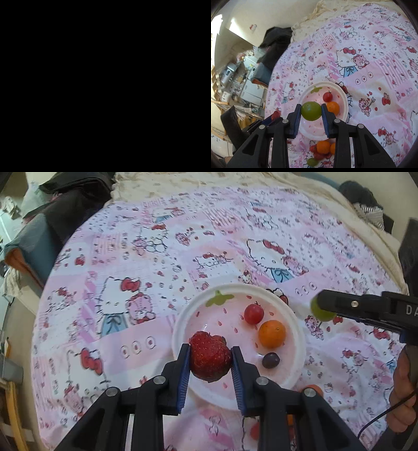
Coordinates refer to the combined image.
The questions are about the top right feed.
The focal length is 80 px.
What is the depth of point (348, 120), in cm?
18.1
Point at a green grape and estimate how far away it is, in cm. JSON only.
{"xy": [311, 112], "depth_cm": 11.2}
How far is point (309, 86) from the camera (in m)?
0.308
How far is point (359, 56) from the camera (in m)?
0.221
